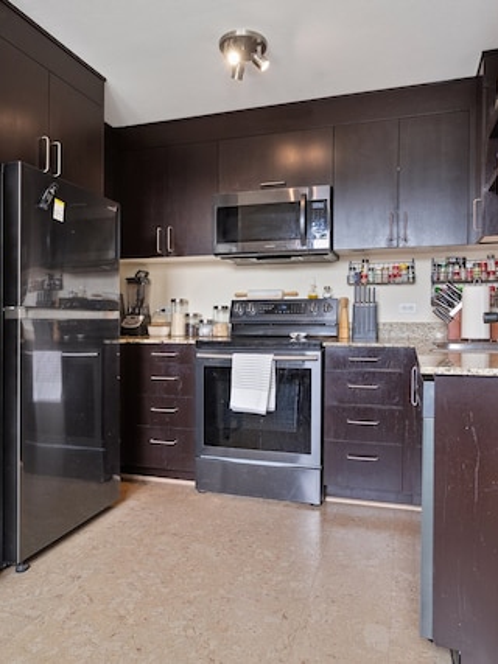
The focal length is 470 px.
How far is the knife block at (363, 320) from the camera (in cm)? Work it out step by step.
Edge pixels: (365, 302), (365, 342)
Real size ≈ 25.2 cm
Size in the image = 342 - 302 = 40 px
Depth = focal length · real size / size in the image = 470 · 25.2 / 40 = 296.1 cm
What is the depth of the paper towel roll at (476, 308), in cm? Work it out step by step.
Edge pixels: (475, 284), (475, 340)
Real size ≈ 30.7 cm
Size in the image = 340 - 284 = 56 px
Depth = focal length · real size / size in the image = 470 · 30.7 / 56 = 257.7 cm
